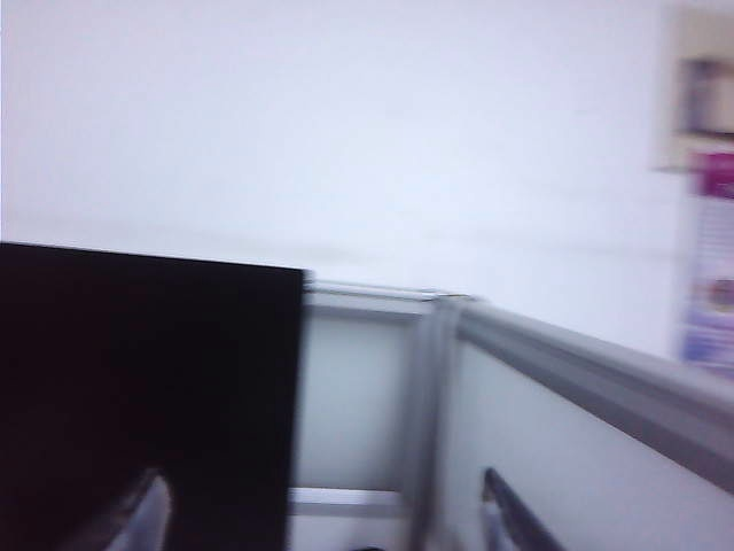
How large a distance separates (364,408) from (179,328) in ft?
1.029

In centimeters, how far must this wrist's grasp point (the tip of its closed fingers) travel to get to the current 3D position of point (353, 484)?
67.2

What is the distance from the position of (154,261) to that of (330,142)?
13.48 inches

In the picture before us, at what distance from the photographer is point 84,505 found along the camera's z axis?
18.98 inches

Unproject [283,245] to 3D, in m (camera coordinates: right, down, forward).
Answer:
(-0.126, -0.040, 0.731)

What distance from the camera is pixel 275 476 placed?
0.496 meters

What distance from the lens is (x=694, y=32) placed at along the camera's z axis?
82.3 cm

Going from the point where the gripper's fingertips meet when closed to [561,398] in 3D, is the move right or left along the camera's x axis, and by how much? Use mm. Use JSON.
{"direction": "right", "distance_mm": 166}

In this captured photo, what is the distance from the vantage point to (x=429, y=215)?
0.763 meters

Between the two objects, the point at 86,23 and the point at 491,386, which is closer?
the point at 491,386

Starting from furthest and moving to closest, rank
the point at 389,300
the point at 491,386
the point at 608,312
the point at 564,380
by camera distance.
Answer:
1. the point at 608,312
2. the point at 389,300
3. the point at 491,386
4. the point at 564,380

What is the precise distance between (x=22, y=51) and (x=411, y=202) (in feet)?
1.813

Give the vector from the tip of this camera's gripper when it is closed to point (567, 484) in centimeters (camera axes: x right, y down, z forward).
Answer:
(16.6, 13.4, 33.0)

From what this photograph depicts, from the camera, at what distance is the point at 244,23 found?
723 millimetres

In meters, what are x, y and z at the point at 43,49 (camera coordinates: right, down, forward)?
(-0.434, -0.293, 0.684)

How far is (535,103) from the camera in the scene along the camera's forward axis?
0.785 metres

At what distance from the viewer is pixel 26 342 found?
1.541 ft

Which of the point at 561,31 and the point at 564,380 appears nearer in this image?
the point at 564,380

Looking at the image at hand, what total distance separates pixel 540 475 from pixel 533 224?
42.5cm

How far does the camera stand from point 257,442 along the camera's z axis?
19.41 inches

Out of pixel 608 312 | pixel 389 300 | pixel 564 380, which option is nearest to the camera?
pixel 564 380

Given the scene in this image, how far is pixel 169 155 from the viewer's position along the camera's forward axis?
27.77 inches

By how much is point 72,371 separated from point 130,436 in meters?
0.079

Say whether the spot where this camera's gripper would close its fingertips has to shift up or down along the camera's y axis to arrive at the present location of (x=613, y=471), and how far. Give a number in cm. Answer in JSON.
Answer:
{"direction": "down", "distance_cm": 10.4}

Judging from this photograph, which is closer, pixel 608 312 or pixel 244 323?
pixel 244 323

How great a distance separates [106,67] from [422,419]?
0.627 meters

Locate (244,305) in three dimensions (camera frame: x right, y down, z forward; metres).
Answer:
(-0.121, 0.030, 0.488)
